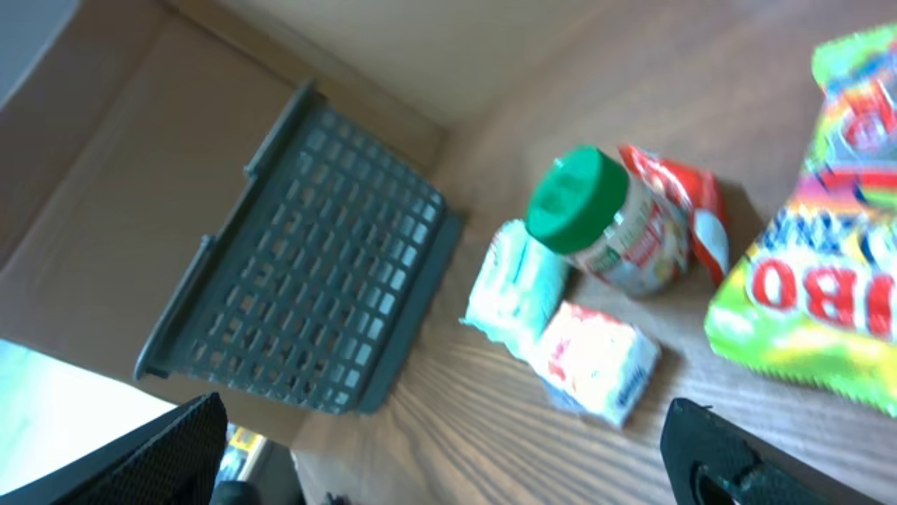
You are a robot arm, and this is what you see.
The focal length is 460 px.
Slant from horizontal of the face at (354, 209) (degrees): 84
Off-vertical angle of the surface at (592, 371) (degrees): 79
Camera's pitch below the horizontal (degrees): 19
